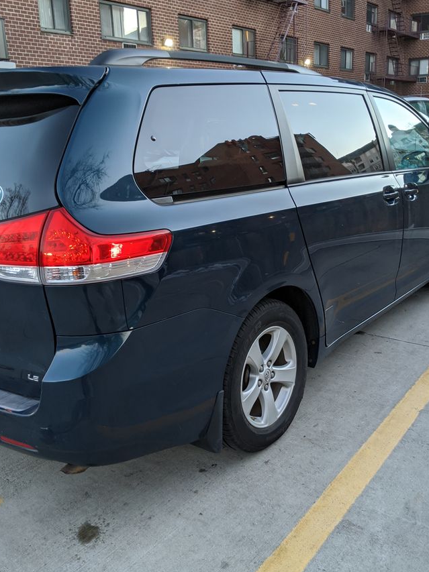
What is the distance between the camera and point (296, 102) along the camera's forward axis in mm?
3005

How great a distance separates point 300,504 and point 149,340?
1086 mm

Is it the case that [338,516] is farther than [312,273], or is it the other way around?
[312,273]

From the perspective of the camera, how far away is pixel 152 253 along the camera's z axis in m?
2.04

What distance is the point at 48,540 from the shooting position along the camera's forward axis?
236 cm

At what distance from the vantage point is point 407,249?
4015 mm

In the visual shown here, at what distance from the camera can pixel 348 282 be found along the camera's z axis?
3.29m

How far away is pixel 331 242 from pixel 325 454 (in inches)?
44.5

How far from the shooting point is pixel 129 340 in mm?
2003

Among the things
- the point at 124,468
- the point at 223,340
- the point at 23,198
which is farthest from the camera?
the point at 124,468

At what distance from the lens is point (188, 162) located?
7.56 ft

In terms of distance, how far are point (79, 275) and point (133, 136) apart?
1.91ft

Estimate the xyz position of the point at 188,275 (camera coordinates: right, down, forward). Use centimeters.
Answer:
(-10, -4, 216)

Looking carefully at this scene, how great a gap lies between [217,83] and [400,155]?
201 cm

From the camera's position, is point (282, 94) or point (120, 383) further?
point (282, 94)

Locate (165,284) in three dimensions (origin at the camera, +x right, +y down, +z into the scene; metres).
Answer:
(-0.18, -0.01, 2.07)

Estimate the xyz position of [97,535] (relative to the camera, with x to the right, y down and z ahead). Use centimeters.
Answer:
(-49, 105, 237)

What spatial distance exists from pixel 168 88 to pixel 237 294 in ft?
3.00

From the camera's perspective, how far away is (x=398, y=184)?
3.82 m

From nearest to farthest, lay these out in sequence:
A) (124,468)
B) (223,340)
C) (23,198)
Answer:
1. (23,198)
2. (223,340)
3. (124,468)

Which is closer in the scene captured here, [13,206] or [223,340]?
[13,206]

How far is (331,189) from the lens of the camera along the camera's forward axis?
3.13 metres

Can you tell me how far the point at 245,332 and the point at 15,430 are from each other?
1.02 m
